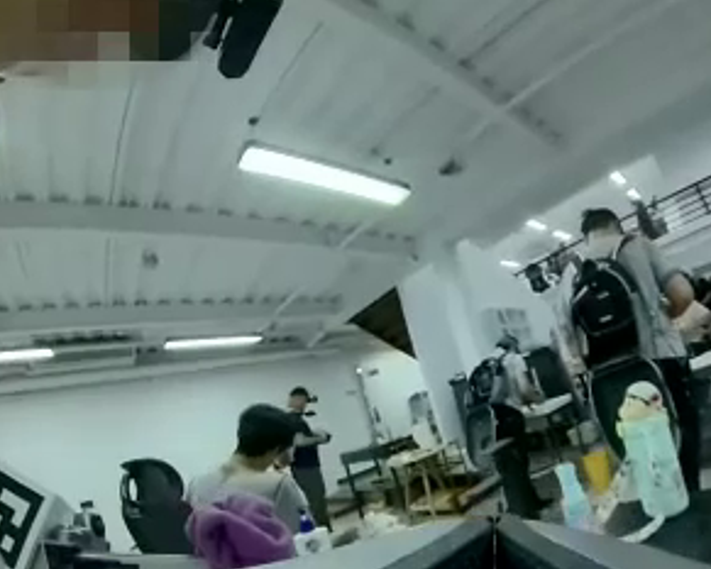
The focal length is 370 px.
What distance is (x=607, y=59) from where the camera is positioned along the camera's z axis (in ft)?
6.291

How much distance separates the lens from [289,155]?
215.2 centimetres

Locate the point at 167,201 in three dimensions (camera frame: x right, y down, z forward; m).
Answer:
(-1.342, -0.591, 2.740)

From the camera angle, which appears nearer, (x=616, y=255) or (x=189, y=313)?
(x=616, y=255)

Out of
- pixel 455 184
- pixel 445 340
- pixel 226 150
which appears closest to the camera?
pixel 226 150

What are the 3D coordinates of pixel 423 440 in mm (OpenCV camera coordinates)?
(532, 1344, 3017)

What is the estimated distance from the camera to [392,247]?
12.770ft

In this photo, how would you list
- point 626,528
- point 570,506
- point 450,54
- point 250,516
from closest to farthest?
point 250,516 < point 570,506 < point 626,528 < point 450,54

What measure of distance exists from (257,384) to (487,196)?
12.801ft

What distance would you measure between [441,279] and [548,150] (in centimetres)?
162.2

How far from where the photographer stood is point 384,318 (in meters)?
4.849

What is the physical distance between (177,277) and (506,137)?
3.215 m

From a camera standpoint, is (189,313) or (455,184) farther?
(189,313)

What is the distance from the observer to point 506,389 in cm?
233.8

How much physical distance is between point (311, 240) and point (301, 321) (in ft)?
5.599

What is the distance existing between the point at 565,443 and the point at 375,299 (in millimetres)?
2864

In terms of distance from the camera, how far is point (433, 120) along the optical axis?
2439 millimetres

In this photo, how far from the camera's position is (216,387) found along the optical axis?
201.89 inches

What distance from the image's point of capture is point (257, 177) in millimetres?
2723

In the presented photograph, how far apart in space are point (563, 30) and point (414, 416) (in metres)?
4.079

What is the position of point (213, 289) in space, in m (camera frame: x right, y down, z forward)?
(-1.525, 0.031, 4.208)

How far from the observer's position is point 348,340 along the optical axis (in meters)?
5.394

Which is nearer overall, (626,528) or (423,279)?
(626,528)
